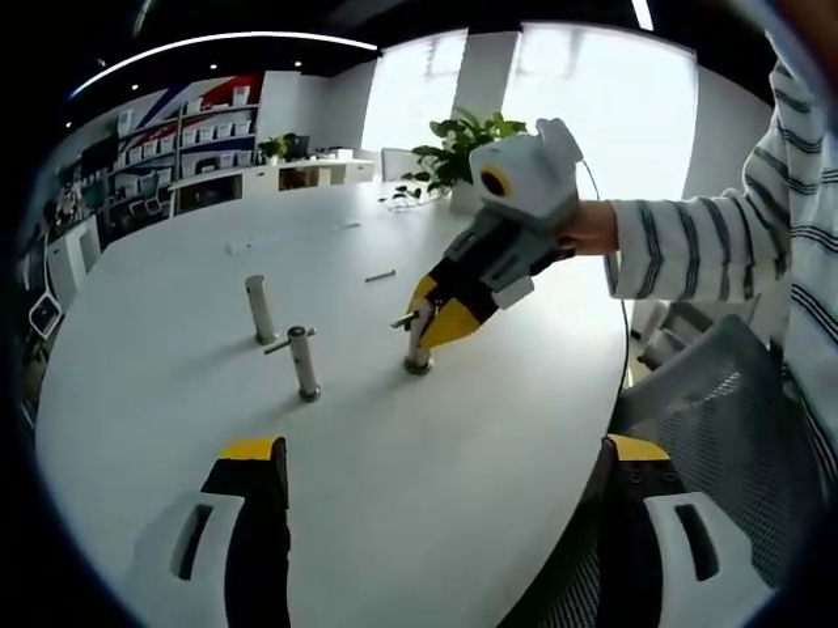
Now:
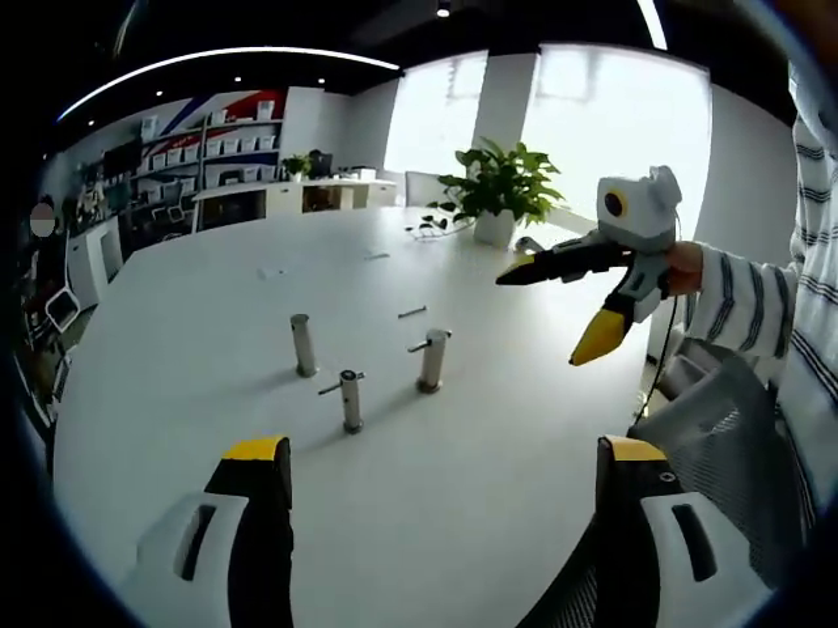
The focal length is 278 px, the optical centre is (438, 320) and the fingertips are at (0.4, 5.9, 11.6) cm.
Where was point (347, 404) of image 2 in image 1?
[299, 366]
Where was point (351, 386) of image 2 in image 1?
[301, 344]
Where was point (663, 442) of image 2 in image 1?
[651, 419]
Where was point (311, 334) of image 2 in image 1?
[267, 296]
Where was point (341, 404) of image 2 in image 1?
[293, 367]
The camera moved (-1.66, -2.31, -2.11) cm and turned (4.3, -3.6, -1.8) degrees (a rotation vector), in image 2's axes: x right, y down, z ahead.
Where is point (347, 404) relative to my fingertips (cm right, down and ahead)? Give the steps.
Match in image 1: (299, 366)
Lens distortion: too large to triangulate
Depth by eye ≈ 20.3 cm
Right of the camera ≈ -7.2 cm
Down from the camera ≈ 6.7 cm
Offset = (right, down, depth) − fingertips = (-7.2, 6.7, 20.3) − (0.4, 5.9, 11.6) = (-7.6, 0.8, 8.7) cm
Between the fingers? no
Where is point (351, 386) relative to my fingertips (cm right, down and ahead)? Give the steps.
Match in image 1: (301, 344)
Lens distortion: too large to triangulate
Depth by eye ≈ 19.3 cm
Right of the camera ≈ -6.4 cm
Down from the camera ≈ 4.9 cm
Offset = (right, down, depth) − fingertips = (-6.4, 4.9, 19.3) − (0.4, 5.9, 11.6) = (-6.8, -1.0, 7.7) cm
Between the fingers? no
